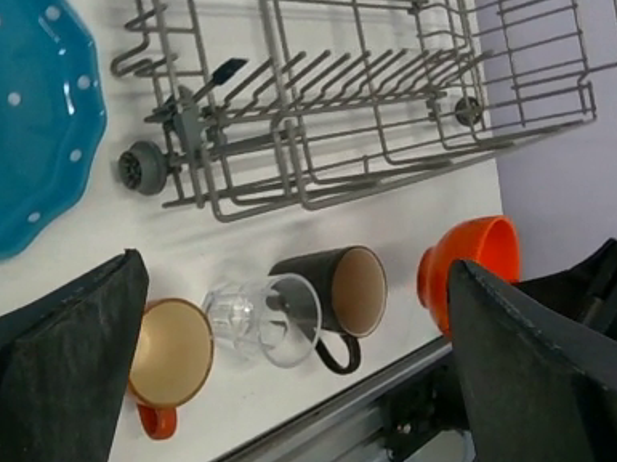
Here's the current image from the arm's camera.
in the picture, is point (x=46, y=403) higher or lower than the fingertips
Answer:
lower
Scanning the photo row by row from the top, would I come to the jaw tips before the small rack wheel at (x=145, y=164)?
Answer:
no
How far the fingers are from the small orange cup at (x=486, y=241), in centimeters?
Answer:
38.3 cm
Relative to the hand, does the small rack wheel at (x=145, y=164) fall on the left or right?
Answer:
left
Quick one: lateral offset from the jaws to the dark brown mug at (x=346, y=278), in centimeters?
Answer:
right: 2.5 cm
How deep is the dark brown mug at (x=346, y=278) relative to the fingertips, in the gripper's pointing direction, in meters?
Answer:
0.174 m
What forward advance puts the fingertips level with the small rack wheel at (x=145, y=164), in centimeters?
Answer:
18.1 cm
